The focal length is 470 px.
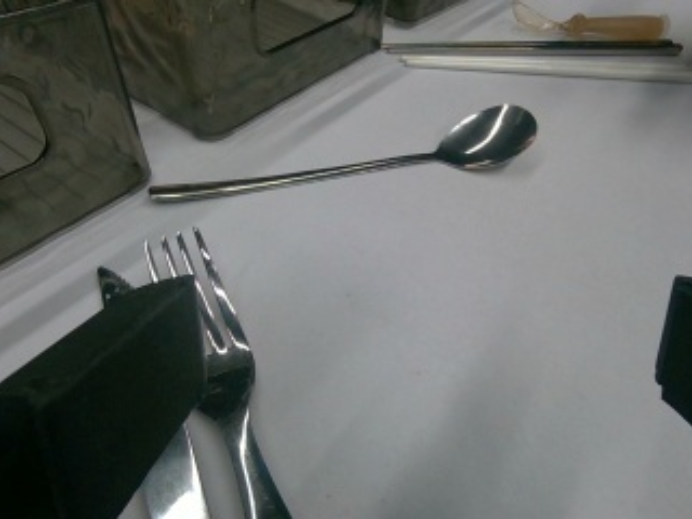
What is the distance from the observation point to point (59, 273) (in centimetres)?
17.7

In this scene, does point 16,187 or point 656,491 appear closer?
point 656,491

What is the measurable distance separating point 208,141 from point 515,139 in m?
0.150

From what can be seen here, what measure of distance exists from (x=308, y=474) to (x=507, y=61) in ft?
0.948

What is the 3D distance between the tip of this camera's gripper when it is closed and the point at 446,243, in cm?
9.1

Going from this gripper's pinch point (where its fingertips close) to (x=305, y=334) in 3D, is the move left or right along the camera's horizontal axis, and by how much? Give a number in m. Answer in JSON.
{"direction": "left", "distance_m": 0.033}

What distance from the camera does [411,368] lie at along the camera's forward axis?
16.0cm

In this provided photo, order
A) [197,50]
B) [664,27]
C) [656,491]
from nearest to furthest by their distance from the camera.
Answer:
[656,491], [197,50], [664,27]

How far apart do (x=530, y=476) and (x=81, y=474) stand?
12.5cm

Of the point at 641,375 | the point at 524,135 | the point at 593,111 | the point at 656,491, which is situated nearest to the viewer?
the point at 656,491

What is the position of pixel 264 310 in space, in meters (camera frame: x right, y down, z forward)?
(-0.029, 0.018, 0.172)

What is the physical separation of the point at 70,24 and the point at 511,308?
0.178 meters

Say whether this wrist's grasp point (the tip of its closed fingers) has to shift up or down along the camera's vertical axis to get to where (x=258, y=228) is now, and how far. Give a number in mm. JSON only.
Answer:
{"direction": "up", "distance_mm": 20}

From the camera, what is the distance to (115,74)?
17.5 centimetres

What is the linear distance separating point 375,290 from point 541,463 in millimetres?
82

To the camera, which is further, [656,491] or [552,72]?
[552,72]

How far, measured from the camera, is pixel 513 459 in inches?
5.55

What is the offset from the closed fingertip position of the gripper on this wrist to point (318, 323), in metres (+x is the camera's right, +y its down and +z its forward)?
(-0.029, 0.015, 0.057)

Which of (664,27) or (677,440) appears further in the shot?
(664,27)

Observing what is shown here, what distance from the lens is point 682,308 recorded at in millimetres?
73

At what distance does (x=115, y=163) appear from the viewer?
19.2 centimetres

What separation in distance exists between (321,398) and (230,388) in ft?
0.093

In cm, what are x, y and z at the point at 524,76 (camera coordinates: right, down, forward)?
(11.8, -12.1, 30.0)

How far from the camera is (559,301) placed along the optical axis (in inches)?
7.15

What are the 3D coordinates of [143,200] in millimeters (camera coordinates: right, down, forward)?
(-84, -25, 204)

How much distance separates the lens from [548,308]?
0.588 ft

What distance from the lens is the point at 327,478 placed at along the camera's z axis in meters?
0.136
